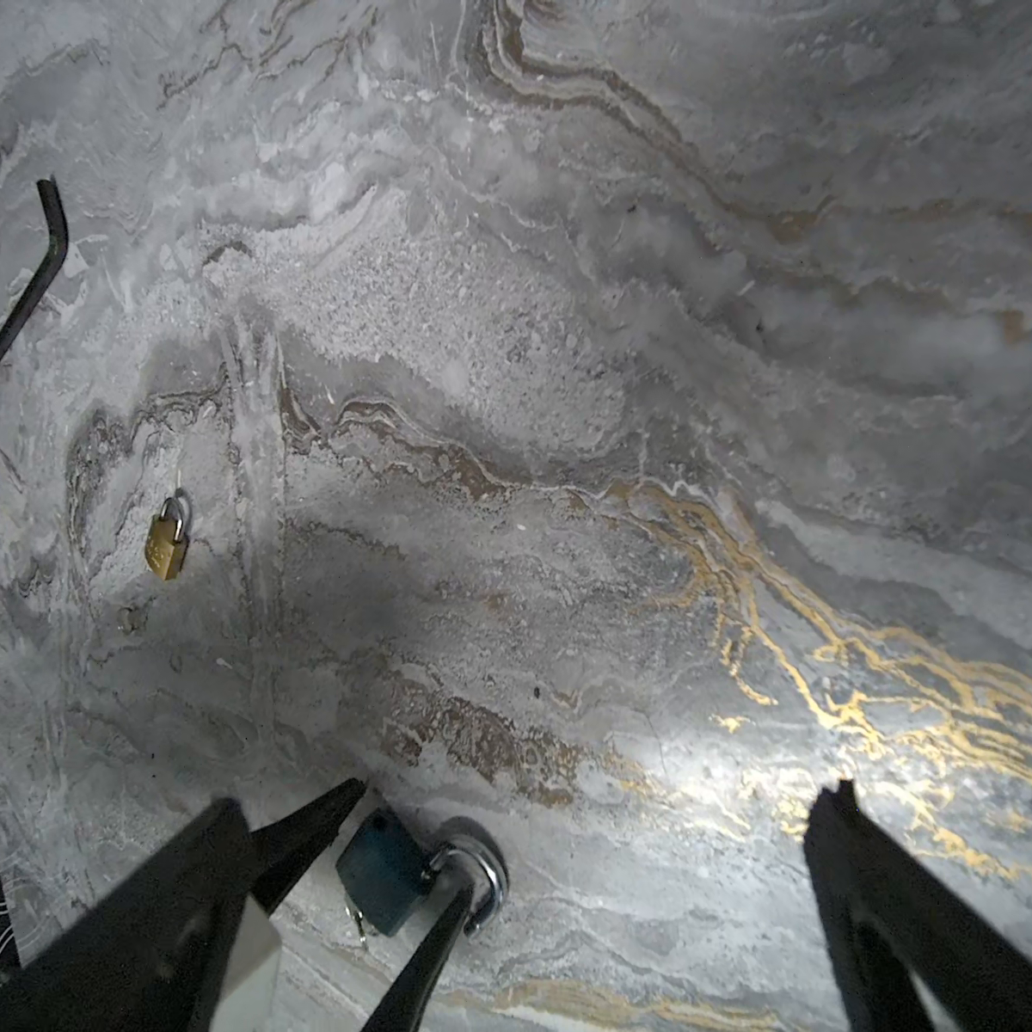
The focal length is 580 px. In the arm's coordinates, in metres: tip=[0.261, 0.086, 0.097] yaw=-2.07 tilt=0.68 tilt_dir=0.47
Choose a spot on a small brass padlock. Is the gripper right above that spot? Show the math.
Small brass padlock: pixel (165, 543)
Going straight down, the gripper lands at: (690, 657)
Offset right in the image ≈ -0.274 m
Offset up in the image ≈ 0.009 m
Image right, in the arm's axes = (cos(yaw), sin(yaw)) = (cos(-2.07), sin(-2.07)) = (-0.479, -0.878)
Image up, in the arm's axes = (-sin(yaw), cos(yaw)) = (0.878, -0.479)
Move = offset right * image right + offset up * image up = -0.274 * (-0.479, -0.878) + 0.009 * (0.878, -0.479) = (0.139, 0.236) m
Goal = tip + move = (0.261, 0.086) + (0.139, 0.236) = (0.400, 0.322) m
Distance to move = sqrt(0.139^2 + 0.236^2) = 0.274 m
Lined up (within 0.02 m)? 0.274 >= 0.02, so no
